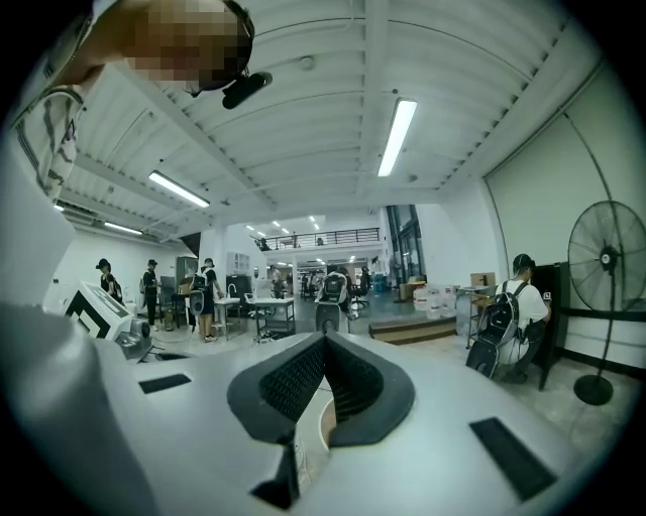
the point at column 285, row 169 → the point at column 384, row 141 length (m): 1.49
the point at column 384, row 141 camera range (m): 1.66
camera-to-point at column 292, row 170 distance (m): 2.20
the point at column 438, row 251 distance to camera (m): 3.20
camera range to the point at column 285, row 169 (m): 2.15
